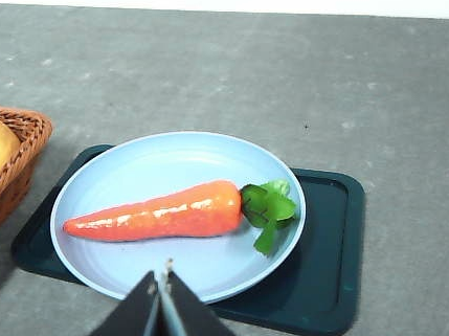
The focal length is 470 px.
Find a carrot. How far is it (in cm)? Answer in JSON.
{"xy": [167, 213], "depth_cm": 35.1}
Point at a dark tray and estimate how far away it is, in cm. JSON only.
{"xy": [319, 277], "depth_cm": 33.1}
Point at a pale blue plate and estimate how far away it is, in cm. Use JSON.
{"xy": [162, 166], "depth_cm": 42.7}
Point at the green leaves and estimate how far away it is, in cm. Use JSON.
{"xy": [269, 207], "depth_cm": 32.9}
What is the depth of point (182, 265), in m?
0.348
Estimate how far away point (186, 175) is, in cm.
41.9
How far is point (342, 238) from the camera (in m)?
0.354
